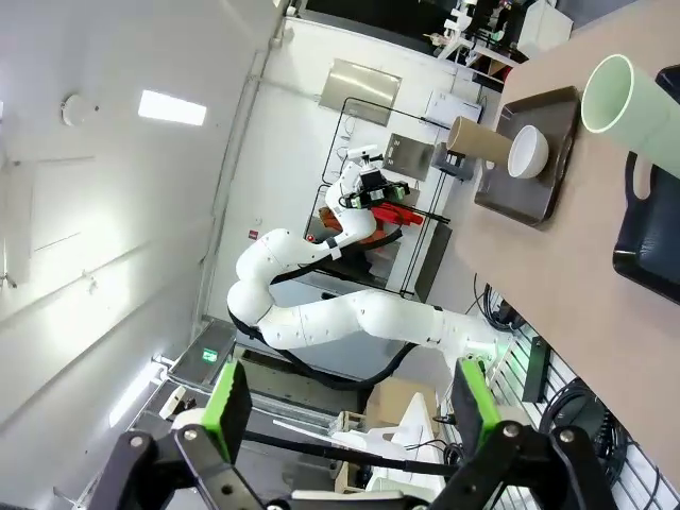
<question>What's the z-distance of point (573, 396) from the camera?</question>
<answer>Approx. 23.4 inches.</answer>
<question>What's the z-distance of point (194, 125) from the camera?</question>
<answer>Approx. 113.6 inches.</answer>
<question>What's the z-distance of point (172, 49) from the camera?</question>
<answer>Approx. 83.2 inches.</answer>
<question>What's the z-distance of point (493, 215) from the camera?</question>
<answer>Approx. 35.4 inches.</answer>
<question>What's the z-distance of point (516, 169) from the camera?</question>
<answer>Approx. 28.1 inches.</answer>
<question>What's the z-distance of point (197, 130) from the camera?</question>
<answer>Approx. 116.6 inches.</answer>
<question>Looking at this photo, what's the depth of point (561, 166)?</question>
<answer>Approx. 23.6 inches.</answer>
